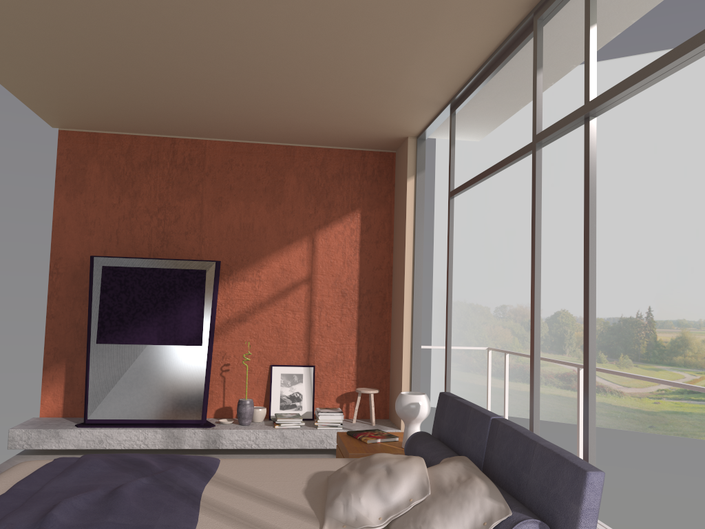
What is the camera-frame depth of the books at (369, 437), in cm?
411.4
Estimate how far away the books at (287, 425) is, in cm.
597.5
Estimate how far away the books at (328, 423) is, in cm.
601.2
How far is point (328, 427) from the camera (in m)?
5.996
